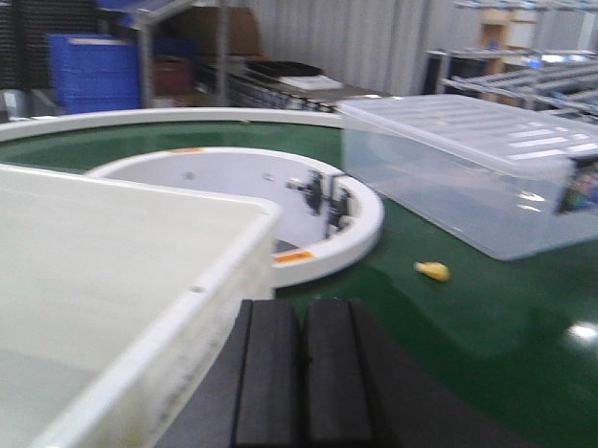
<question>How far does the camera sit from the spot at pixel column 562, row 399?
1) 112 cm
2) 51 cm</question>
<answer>2</answer>
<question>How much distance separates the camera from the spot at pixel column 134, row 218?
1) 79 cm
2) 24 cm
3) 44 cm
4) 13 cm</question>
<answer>3</answer>
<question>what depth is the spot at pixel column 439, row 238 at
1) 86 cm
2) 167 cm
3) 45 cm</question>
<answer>1</answer>
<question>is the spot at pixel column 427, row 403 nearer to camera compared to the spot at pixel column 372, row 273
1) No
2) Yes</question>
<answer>2</answer>
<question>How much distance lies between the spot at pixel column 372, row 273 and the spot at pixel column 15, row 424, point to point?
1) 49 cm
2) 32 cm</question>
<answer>1</answer>
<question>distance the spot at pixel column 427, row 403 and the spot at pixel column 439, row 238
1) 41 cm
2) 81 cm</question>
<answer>2</answer>
